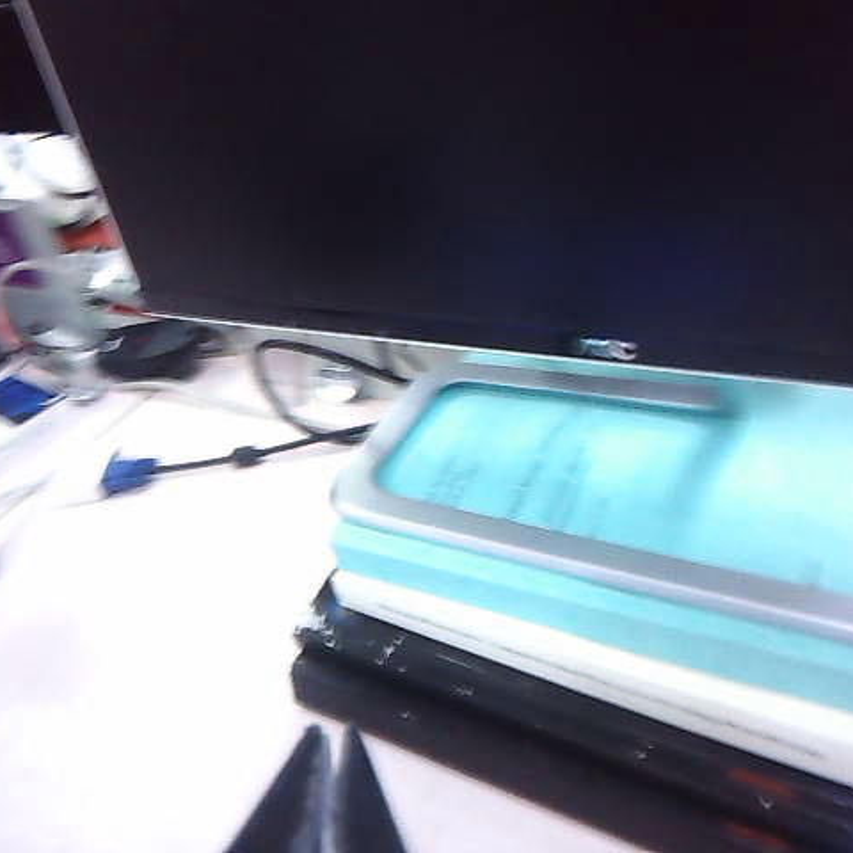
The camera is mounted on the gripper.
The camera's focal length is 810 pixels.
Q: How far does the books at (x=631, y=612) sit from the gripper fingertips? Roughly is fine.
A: My estimate: 0.27 metres.
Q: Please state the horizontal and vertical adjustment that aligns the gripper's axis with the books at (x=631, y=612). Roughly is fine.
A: It's 0.10 metres to the right and 0.16 metres down in the gripper's frame.
